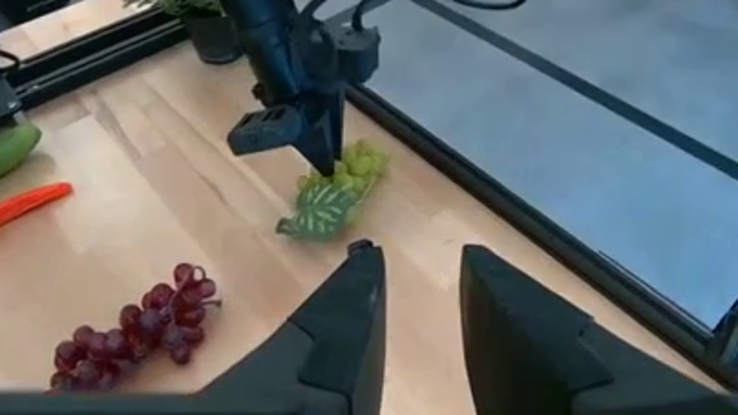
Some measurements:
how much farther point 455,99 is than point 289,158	132 centimetres
